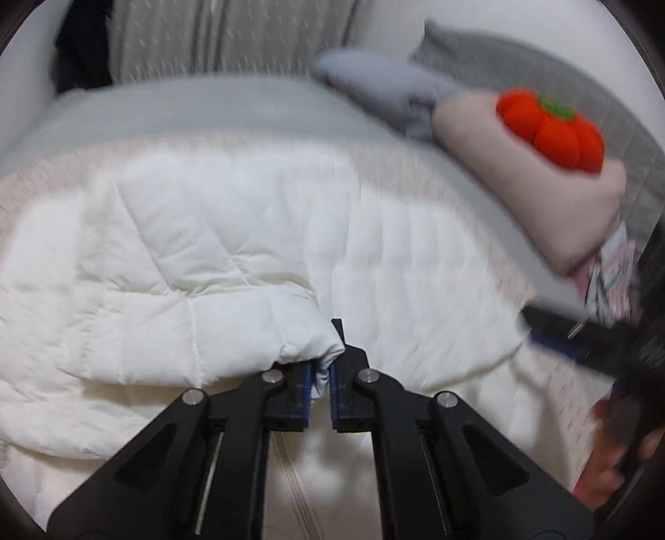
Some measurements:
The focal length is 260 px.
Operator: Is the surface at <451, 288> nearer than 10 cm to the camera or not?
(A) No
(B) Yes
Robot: (A)
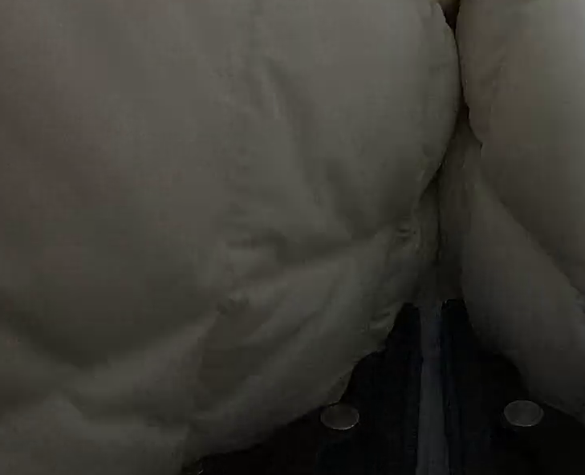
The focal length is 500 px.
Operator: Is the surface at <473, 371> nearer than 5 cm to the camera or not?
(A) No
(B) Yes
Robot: (A)
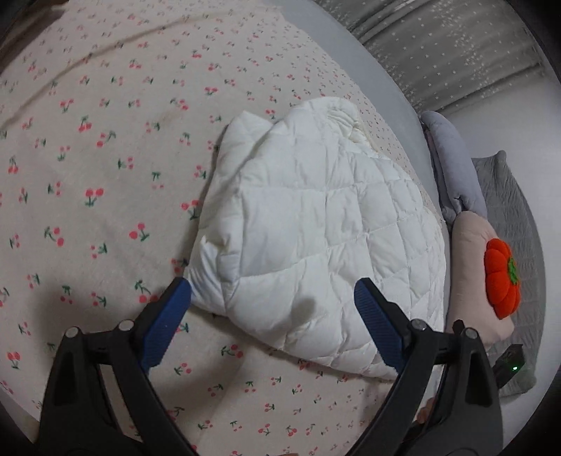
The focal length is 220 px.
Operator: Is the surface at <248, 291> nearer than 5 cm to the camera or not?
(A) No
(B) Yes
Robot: (A)
